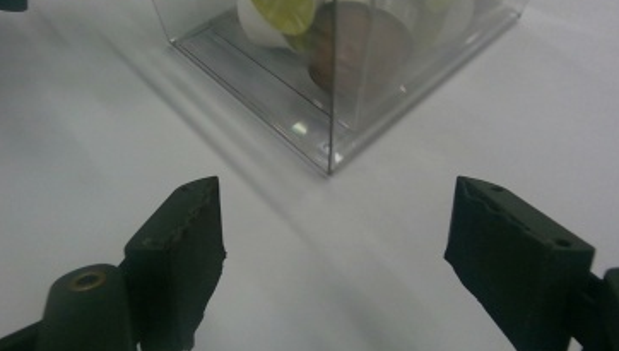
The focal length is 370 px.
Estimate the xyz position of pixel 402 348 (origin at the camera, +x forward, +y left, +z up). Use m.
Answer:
(0.145, -0.036, -0.068)

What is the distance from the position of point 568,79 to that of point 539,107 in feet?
0.11

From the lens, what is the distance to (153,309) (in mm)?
65

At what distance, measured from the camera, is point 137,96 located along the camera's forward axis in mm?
227

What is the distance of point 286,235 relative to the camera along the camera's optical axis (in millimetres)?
172

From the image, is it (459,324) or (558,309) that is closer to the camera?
(558,309)

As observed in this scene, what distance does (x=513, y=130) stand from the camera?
20.5 cm

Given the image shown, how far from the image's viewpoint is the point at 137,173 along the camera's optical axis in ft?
0.64

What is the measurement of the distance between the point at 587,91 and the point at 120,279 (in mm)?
259

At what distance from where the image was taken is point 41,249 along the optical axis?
0.17 m

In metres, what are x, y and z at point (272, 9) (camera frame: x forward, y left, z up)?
(0.182, 0.018, 0.081)

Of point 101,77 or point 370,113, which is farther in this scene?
point 101,77

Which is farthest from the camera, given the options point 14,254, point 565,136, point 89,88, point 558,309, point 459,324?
point 89,88

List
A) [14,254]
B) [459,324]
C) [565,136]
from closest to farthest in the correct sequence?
1. [459,324]
2. [14,254]
3. [565,136]

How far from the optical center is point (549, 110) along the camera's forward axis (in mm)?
212

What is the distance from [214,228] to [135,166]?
0.13 meters

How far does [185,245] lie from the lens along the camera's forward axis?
71 mm

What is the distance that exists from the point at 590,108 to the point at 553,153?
4.4 centimetres

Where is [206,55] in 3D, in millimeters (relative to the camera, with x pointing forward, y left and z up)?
(247, 69, 80)

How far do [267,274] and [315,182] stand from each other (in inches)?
2.06

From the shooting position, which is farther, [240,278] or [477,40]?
[477,40]

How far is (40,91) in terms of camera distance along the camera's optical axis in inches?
9.15

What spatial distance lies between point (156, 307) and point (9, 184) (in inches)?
7.26
